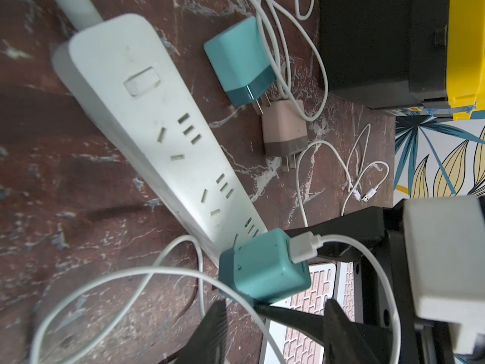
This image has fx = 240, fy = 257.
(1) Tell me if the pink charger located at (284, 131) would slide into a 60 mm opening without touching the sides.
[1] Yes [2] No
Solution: [1]
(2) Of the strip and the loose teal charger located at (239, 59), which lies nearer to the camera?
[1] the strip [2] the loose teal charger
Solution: [1]
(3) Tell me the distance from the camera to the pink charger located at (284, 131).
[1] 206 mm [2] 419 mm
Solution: [1]
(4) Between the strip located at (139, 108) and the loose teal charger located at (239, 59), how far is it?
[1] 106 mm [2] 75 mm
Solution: [2]
